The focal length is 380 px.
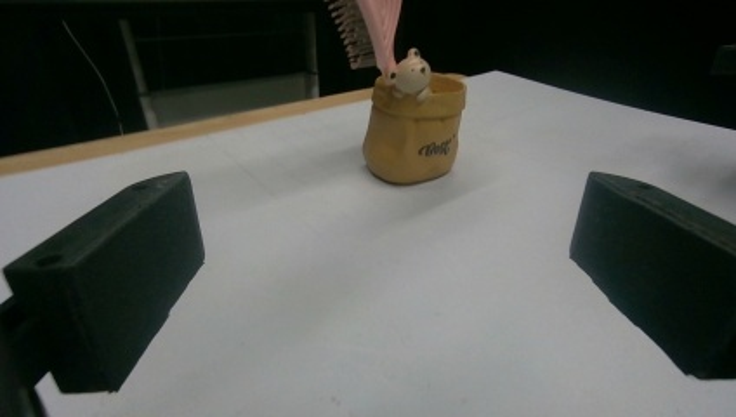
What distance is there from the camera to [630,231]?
0.246ft

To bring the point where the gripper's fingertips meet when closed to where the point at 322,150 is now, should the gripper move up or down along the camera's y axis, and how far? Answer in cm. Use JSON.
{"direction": "up", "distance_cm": 5.5}

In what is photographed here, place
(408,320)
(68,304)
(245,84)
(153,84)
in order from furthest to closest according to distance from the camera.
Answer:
(245,84) > (153,84) > (408,320) > (68,304)

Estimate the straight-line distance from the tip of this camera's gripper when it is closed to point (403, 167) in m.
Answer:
0.207

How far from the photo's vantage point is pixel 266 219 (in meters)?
0.275

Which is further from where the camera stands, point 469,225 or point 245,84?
point 245,84

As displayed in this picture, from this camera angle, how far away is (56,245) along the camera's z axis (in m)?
0.057

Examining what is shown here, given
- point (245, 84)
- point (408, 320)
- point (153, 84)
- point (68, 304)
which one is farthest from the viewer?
point (245, 84)

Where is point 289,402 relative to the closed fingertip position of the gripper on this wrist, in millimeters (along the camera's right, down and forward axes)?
(-39, 88, 55)

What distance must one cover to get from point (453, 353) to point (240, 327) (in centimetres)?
11.0

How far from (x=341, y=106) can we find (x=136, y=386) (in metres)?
0.402

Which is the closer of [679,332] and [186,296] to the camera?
[679,332]

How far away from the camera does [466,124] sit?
457mm

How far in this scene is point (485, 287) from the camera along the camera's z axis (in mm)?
226

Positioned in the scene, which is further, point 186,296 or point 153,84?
point 153,84

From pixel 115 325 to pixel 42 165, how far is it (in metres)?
0.408

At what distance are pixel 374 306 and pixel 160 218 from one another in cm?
15.3

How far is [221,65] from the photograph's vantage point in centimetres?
161.6

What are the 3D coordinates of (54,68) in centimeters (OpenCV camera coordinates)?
(-108.3, -48.5, 129.0)

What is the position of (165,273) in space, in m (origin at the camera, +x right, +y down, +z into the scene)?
(-0.040, 0.013, 0.074)

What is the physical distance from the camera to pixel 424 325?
0.200m

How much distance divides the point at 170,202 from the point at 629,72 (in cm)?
125.6

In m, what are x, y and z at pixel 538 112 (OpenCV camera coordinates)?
(0.228, -0.130, 0.502)

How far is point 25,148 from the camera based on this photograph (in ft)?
4.377

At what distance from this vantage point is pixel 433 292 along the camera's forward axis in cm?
22.0

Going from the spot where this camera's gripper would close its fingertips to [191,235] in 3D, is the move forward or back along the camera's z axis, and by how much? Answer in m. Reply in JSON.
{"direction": "back", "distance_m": 0.024}

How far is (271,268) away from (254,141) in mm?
202
